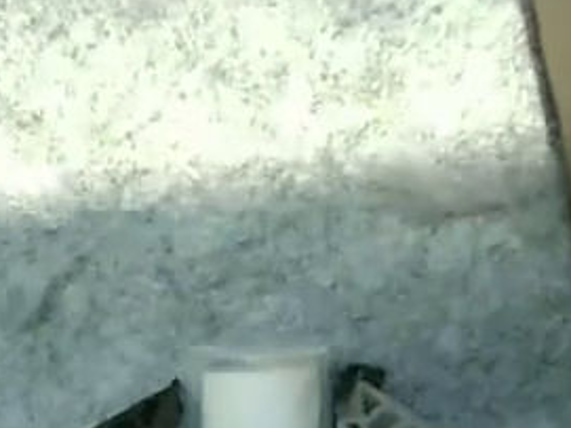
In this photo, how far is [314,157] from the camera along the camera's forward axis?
0.369ft

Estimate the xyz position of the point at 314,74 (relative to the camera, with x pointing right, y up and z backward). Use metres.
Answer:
(0.003, 0.016, -0.111)

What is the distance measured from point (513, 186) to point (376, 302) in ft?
0.068

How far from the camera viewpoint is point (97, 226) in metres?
0.114

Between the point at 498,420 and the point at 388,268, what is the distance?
0.077 ft

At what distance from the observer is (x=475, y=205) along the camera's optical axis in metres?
0.113

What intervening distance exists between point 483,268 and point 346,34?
0.032 metres

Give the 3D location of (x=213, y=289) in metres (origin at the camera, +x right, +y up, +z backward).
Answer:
(-0.009, -0.009, -0.115)

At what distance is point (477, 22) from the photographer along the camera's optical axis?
0.110 meters

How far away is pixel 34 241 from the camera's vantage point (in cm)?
11.4

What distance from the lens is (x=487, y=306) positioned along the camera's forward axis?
0.115 m

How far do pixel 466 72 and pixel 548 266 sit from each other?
0.025 m

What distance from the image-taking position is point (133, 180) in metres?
0.113

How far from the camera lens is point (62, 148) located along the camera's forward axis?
0.112 metres

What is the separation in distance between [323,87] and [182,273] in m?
0.028

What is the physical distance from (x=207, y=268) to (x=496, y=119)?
0.038m

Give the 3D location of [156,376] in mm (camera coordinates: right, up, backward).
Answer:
(-16, -20, -117)

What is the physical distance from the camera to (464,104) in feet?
0.366
